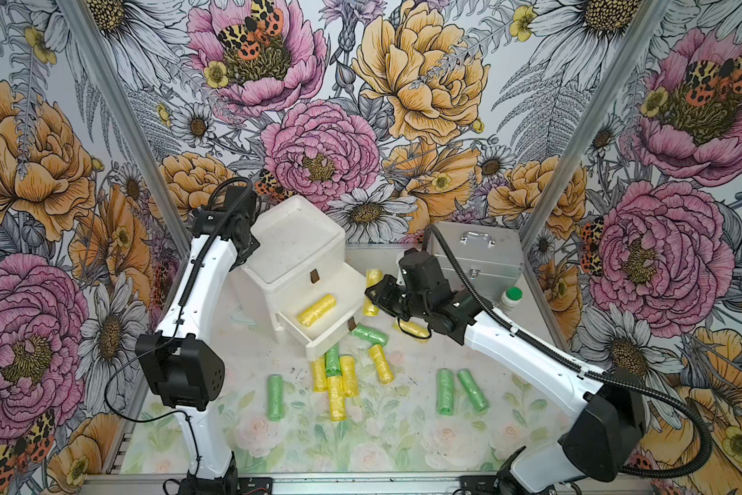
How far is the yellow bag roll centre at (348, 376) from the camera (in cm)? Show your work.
Edges: (348, 355), (348, 396)
True size ≈ 10.7 cm
Size in the image = 396 − 355 = 41 px
Focal length ≈ 350 px
Depth = focal length × true size ÷ size in the image = 350 × 10.7 ÷ 41 = 91.3 cm
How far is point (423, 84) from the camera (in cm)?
87.5
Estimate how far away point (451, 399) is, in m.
0.868
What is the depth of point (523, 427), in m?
0.853
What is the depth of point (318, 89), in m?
0.880
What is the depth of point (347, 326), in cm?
90.0
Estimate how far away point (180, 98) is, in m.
0.892
